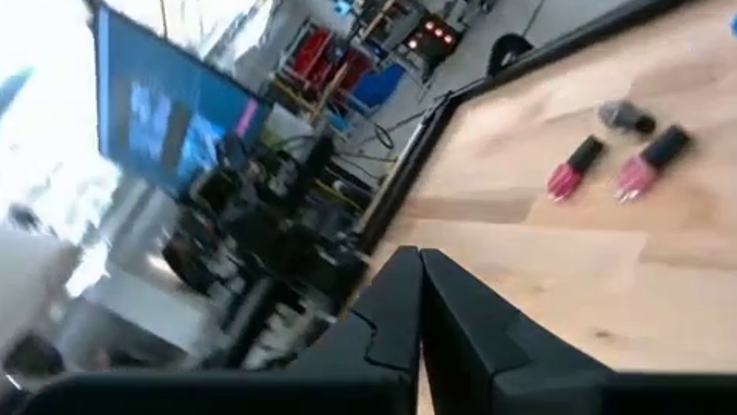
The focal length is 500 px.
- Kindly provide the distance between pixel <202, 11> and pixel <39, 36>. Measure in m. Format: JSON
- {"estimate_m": 1.3}
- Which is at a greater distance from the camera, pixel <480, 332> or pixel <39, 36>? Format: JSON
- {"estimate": "pixel <39, 36>"}
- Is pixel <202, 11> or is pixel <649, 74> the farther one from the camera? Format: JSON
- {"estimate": "pixel <202, 11>"}
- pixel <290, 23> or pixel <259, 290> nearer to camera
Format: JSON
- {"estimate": "pixel <259, 290>"}
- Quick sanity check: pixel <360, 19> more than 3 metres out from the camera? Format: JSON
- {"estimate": true}
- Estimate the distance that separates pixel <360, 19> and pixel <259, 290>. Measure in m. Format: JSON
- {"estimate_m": 4.0}
